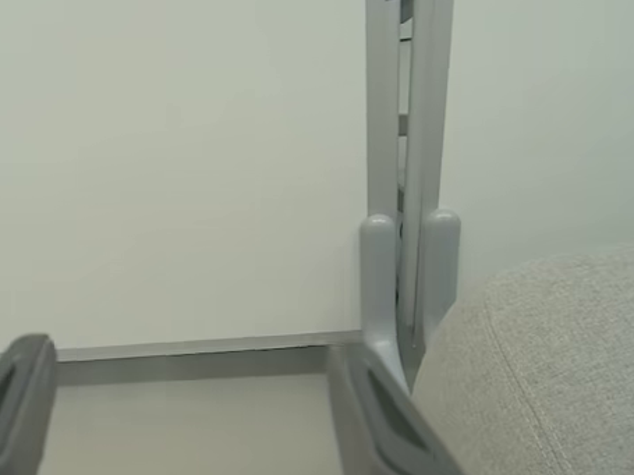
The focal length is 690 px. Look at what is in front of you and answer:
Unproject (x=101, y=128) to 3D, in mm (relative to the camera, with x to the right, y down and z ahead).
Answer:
(-237, -121, 740)

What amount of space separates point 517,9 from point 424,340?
0.37m

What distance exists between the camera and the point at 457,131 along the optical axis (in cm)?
77.9

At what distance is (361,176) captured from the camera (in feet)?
2.61

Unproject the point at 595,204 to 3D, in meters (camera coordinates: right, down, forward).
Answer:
(0.295, -0.032, 0.830)

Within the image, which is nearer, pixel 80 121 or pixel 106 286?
pixel 80 121

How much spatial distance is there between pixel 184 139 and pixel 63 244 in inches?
7.97

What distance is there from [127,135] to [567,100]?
1.494 ft

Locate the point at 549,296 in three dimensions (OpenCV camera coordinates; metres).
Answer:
(0.143, 0.039, 0.470)

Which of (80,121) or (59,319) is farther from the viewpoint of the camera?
(59,319)

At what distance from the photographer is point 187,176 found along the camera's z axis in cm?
77.6

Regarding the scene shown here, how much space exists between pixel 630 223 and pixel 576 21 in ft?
0.78

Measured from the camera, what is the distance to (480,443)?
0.41 metres

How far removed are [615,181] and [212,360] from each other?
53.0cm

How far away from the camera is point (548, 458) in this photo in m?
0.37

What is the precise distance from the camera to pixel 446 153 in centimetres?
79.0

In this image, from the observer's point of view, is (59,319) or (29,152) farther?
(59,319)

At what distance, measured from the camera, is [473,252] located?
84.7 centimetres

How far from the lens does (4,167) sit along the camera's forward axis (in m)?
0.75

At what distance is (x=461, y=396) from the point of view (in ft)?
1.49

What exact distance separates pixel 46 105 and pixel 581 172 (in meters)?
0.58
